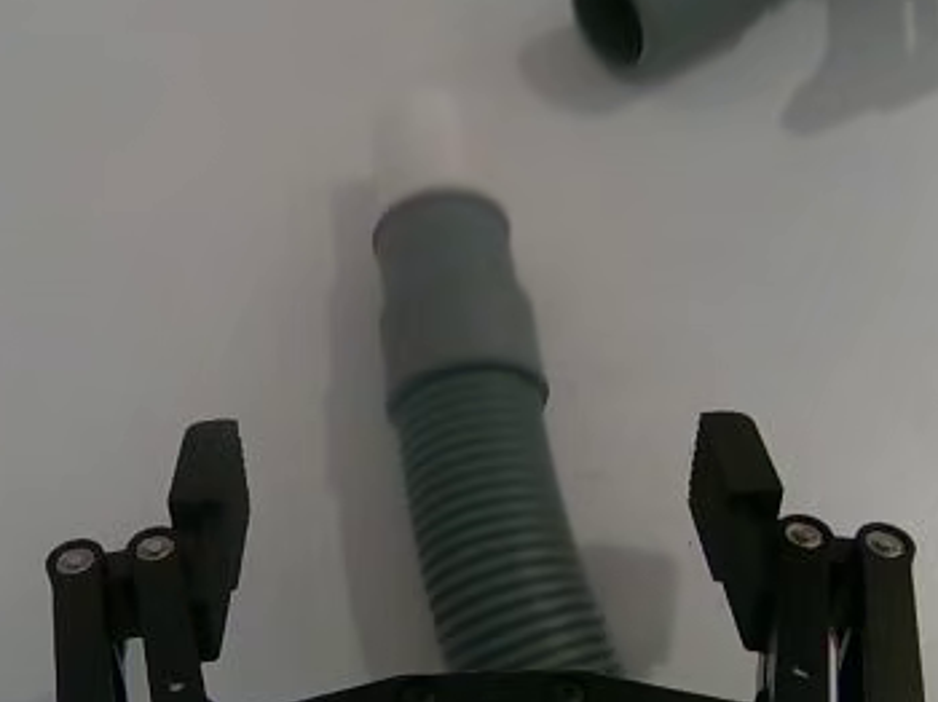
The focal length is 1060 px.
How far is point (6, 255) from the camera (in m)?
0.225
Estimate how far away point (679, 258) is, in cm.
22.6
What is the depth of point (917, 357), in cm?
21.5
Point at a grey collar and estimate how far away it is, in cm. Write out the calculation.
Pixel: (448, 261)
Opposite edges: (381, 306), (522, 295)
Span in the image = √((522 − 381)² + (306 − 295)²) = 141 px
True span ≈ 2.6 cm
Distance from the camera = focal length × true span ÷ span in the image = 1060 × 2.6 ÷ 141 = 19.5 cm
